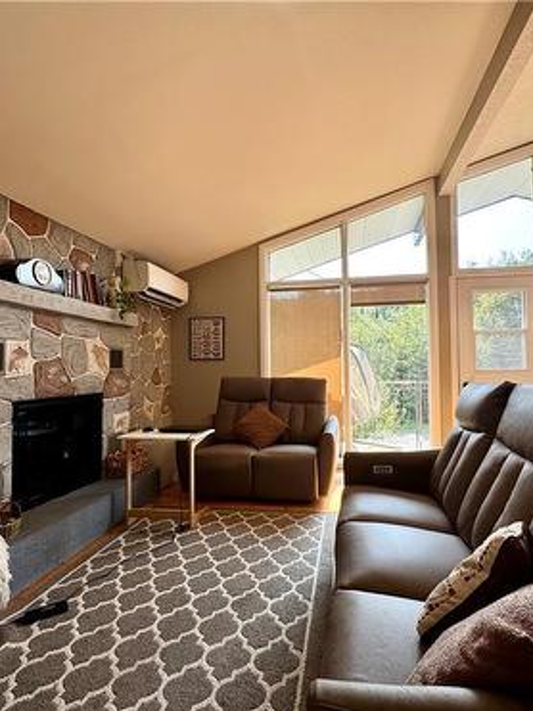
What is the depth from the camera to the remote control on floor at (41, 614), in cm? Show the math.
Edges: (13, 622), (69, 603)
True span parallel to the image plane ≈ 26.5 cm
Span in the image = √((69 − 13)² + (622 − 603)²) = 59 px
Focal length ≈ 450 px
Depth = focal length × true span / span in the image = 450 × 26.5 / 59 = 202.1 cm
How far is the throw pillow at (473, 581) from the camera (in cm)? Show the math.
Edges: (416, 623), (531, 550)
True span parallel to the image plane ≈ 34.4 cm
Span in the image = √((531 − 416)² + (623 − 550)²) = 136 px
Depth = focal length × true span / span in the image = 450 × 34.4 / 136 = 113.8 cm
